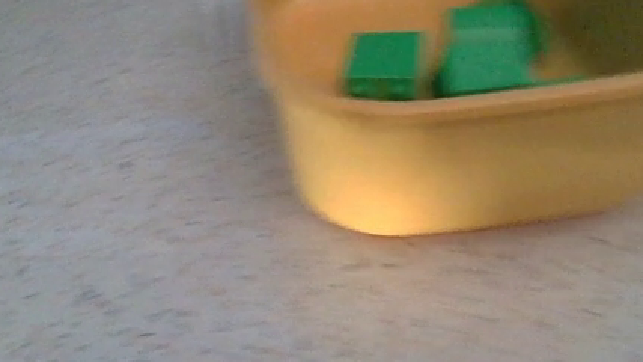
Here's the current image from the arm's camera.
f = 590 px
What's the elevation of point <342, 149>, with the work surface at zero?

49 millimeters.

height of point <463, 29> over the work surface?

35 millimeters.

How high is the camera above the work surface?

158 millimeters.

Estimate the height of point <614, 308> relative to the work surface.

0 millimeters.

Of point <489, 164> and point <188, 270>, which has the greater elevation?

Point <489, 164>.

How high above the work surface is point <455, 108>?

67 millimeters.

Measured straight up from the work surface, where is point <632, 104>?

61 millimeters.

